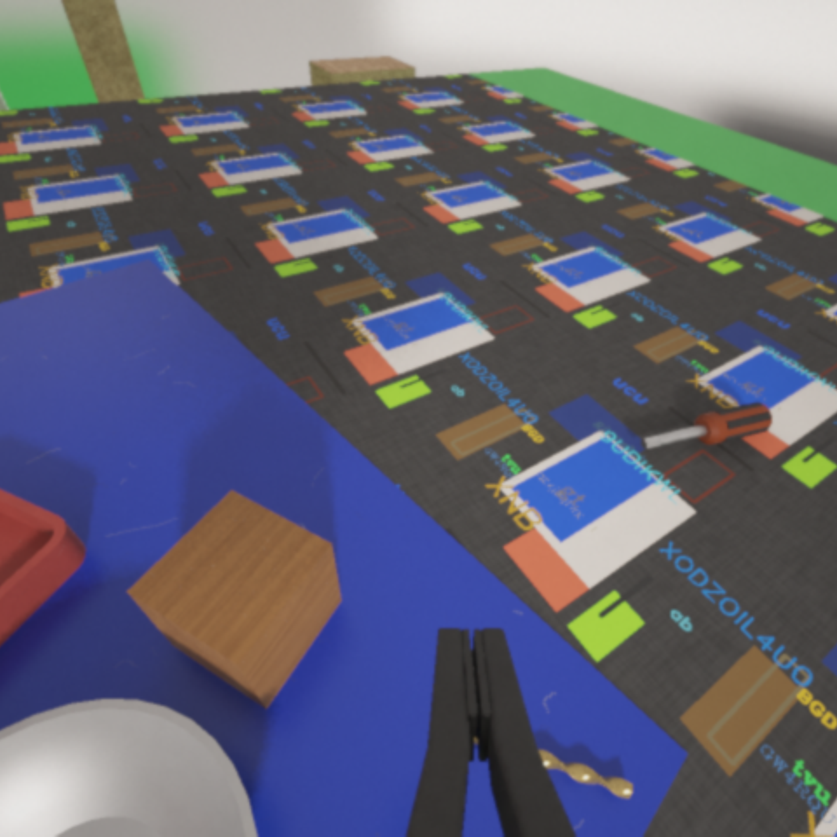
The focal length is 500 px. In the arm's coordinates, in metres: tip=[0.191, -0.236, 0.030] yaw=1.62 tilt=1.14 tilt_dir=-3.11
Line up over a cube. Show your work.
Cube: pixel (243, 595)
Spot straight below the gripper: (434, 767)
Error right in the picture: about -0.073 m
Error up in the picture: about 0.043 m
Picture right, in the arm's axes = (cos(yaw), sin(yaw)) = (cos(1.62), sin(1.62)) = (-0.049, 0.999)
Picture up, in the arm's axes = (-sin(yaw), cos(yaw)) = (-0.999, -0.049)
Move = error right * picture right + error up * picture up = -0.073 * (-0.049, 0.999) + 0.043 * (-0.999, -0.049) = (-0.039, -0.075) m
Goal = tip + move = (0.191, -0.236) + (-0.039, -0.075) = (0.152, -0.311) m
Distance to move = sqrt((-0.039)^2 + (-0.075)^2) = 0.085 m
Already lined up (within 0.02 m)? 0.085 >= 0.02, so no
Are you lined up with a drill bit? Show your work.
Drill bit: pixel (588, 775)
Spot straight below the gripper: (434, 767)
Error right in the picture: about 0.059 m
Error up in the picture: about -0.003 m
Picture right, in the arm's axes = (cos(yaw), sin(yaw)) = (cos(1.62), sin(1.62)) = (-0.049, 0.999)
Picture up, in the arm's axes = (-sin(yaw), cos(yaw)) = (-0.999, -0.049)
Move = error right * picture right + error up * picture up = 0.059 * (-0.049, 0.999) + (-0.003) * (-0.999, -0.049) = (0.000, 0.059) m
Goal = tip + move = (0.191, -0.236) + (0.000, 0.059) = (0.191, -0.177) m
Distance to move = sqrt(0.000^2 + 0.059^2) = 0.059 m
Lined up (within 0.02 m)? 0.059 >= 0.02, so no
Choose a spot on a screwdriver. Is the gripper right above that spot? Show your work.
Screwdriver: pixel (721, 426)
Spot straight below the gripper: (434, 767)
Error right in the picture: about 0.179 m
Error up in the picture: about 0.175 m
Picture right, in the arm's axes = (cos(yaw), sin(yaw)) = (cos(1.62), sin(1.62)) = (-0.049, 0.999)
Picture up, in the arm's axes = (-sin(yaw), cos(yaw)) = (-0.999, -0.049)
Move = error right * picture right + error up * picture up = 0.179 * (-0.049, 0.999) + 0.175 * (-0.999, -0.049) = (-0.184, 0.170) m
Goal = tip + move = (0.191, -0.236) + (-0.184, 0.170) = (0.007, -0.066) m
Distance to move = sqrt((-0.184)^2 + 0.170^2) = 0.251 m
Lined up (within 0.02 m)? 0.251 >= 0.02, so no
